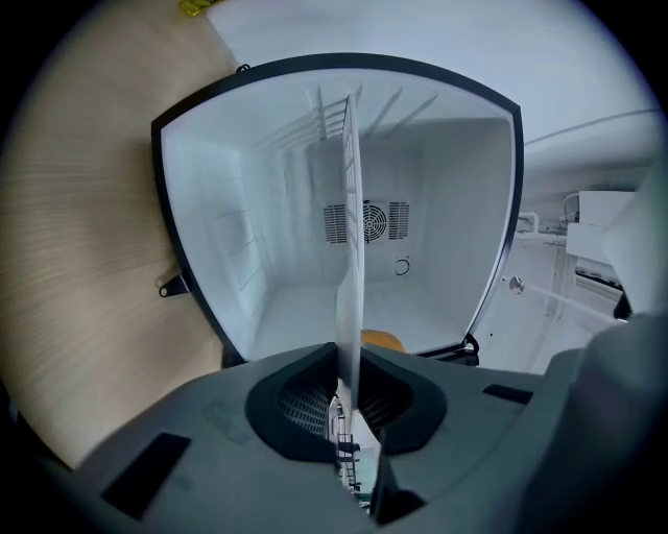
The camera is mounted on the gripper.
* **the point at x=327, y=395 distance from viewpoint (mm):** 91
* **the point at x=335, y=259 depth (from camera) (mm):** 402
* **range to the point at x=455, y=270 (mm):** 240
